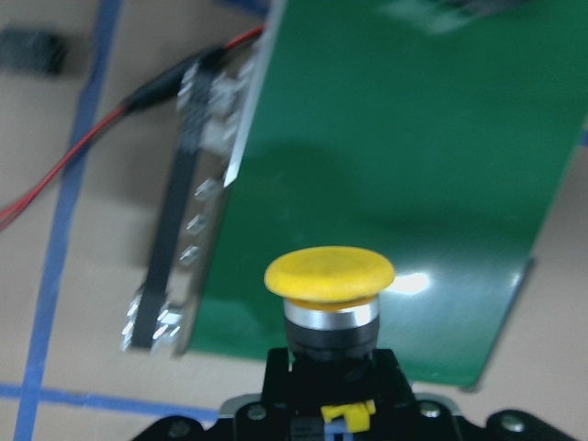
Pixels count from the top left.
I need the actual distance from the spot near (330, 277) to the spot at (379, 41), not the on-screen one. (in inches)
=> I'd say 3.9 inches.
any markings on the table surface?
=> Yes, blue lines
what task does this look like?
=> Not certain, maybe picking up the green panel
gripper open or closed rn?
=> Neither, no jaws visible, just a yellow suction-cup-like tip
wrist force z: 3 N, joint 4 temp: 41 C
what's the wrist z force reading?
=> The wrist z force is 3 N.
